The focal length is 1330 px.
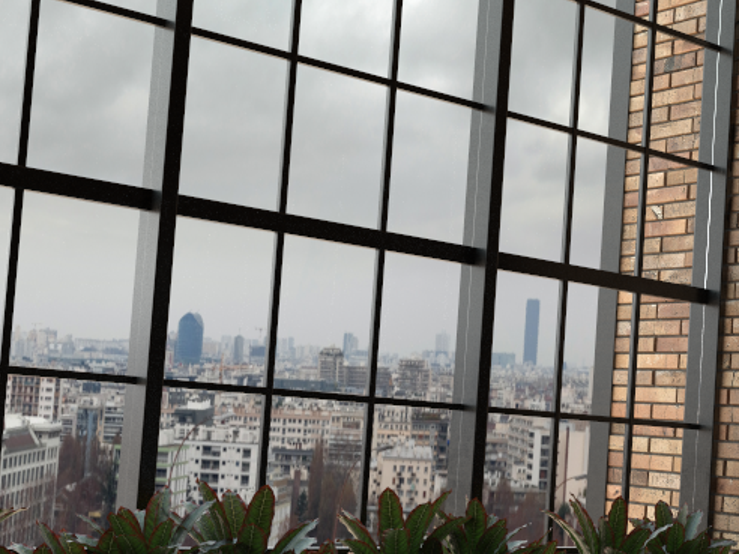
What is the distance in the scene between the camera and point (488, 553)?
13.5 ft

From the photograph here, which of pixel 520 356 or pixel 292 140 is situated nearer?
pixel 292 140

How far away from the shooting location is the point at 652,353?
5.22m

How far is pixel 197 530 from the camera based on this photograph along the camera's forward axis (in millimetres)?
4079

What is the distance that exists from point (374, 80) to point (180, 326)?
1.09 meters

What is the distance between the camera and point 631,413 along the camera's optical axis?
511cm

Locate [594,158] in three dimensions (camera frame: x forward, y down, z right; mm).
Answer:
(5088, -455, 861)

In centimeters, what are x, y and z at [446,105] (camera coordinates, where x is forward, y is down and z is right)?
(470, -60, 27)

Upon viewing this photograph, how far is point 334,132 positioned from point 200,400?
0.99 metres

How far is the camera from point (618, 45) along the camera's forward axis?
519 centimetres

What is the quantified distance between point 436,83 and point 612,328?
119 cm

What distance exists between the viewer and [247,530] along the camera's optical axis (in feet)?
11.5

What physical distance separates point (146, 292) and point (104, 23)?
2.59ft

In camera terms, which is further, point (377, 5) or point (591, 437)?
point (591, 437)

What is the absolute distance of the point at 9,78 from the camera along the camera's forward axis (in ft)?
12.6

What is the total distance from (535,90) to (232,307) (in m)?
1.50

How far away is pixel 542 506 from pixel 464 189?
3.94ft

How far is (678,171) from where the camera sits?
5.35 meters

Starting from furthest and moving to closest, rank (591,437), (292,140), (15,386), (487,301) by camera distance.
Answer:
(591,437) > (487,301) > (292,140) > (15,386)

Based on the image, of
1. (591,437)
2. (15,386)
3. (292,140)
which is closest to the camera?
(15,386)

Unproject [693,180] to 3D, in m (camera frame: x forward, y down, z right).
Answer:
(5.40, -0.40, 1.32)

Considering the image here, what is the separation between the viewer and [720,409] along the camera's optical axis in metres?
5.29
